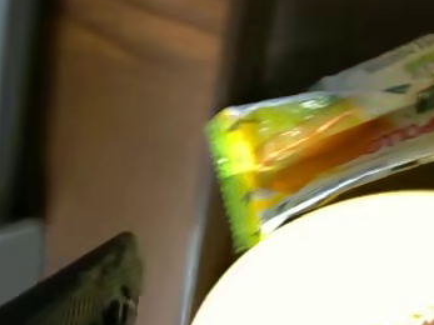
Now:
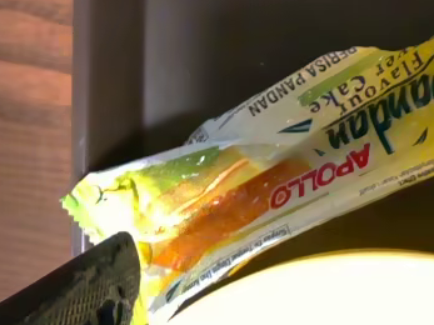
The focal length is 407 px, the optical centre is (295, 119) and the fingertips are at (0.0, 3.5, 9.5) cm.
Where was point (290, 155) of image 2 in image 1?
[387, 112]
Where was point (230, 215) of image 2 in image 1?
[334, 151]
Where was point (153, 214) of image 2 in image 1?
[270, 146]
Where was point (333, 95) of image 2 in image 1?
[430, 67]
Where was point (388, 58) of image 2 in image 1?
out of view
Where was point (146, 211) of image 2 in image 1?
[265, 143]
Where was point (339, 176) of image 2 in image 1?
[422, 134]
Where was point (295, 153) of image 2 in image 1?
[391, 111]
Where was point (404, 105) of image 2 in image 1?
out of view
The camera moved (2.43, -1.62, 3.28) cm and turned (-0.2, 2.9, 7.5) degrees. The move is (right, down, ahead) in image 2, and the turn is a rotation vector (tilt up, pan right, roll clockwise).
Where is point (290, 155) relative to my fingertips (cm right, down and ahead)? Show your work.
In image 1: (387, 112)
Lens distortion: small
Without the rotation = (387, 112) rotated by (0.2, -2.9, -7.5) degrees = (364, 100)
Disparity in x = 364 - 290 = 74 px
Pixels from centre = 364 - 295 = 69 px
Depth = (focal length * move right - pixels from centre * move ahead) / disparity = (407 * 2.43 - 69 * 3.28) / 74 = (989.01 - 226.32) / 74 = 762.69 / 74 = 10.3 cm
Right of the camera = (x - centre x) * depth / focal length = (290 - 295) * 10.3 / 407 = -0.1 cm
Down from the camera = (y - centre y) * depth / focal length = (155 - 119) * 10.3 / 407 = 0.9 cm
From the fingertips = (right, down, depth) - fingertips = (-0.1, 0.9, 10.3) - (0.0, 3.5, 9.5) = (-0.1, -2.6, 0.8) cm
Between the fingers? no
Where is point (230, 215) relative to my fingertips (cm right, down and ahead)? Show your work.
In image 1: (334, 151)
Lens distortion: small
Without the rotation = (334, 151) rotated by (0.2, -2.9, -7.5) degrees = (317, 145)
Disparity in x = 317 - 230 = 87 px
Pixels from centre = 317 - 295 = 22 px
Depth = (focal length * move right - pixels from centre * move ahead) / disparity = (407 * 2.43 - 22 * 3.28) / 87 = (989.01 - 72.16) / 87 = 916.85 / 87 = 10.5 cm
Right of the camera = (x - centre x) * depth / focal length = (230 - 295) * 10.5 / 407 = -1.7 cm
Down from the camera = (y - centre y) * depth / focal length = (215 - 119) * 10.5 / 407 = 2.5 cm
From the fingertips = (right, down, depth) - fingertips = (-1.7, 2.5, 10.5) - (0.0, 3.5, 9.5) = (-1.7, -1.0, 1.0) cm
Between the fingers? maybe
